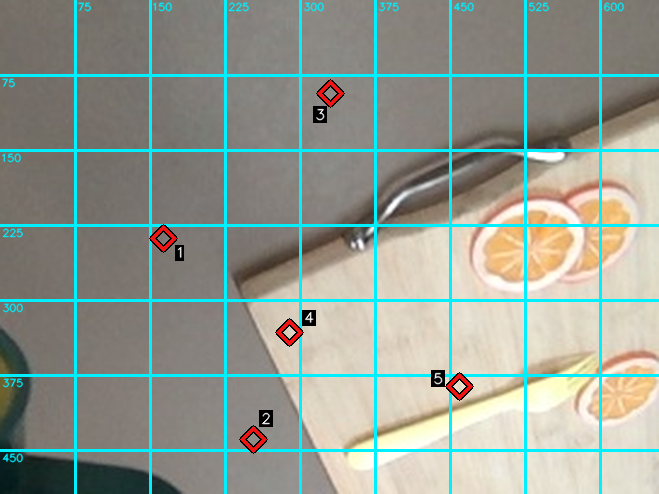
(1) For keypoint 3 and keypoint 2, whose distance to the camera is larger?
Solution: keypoint 2
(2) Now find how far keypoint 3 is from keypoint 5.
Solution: 20.5 cm
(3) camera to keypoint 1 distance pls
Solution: 45.8 cm
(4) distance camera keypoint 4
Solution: 49.5 cm
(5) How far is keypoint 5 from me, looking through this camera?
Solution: 55.7 cm
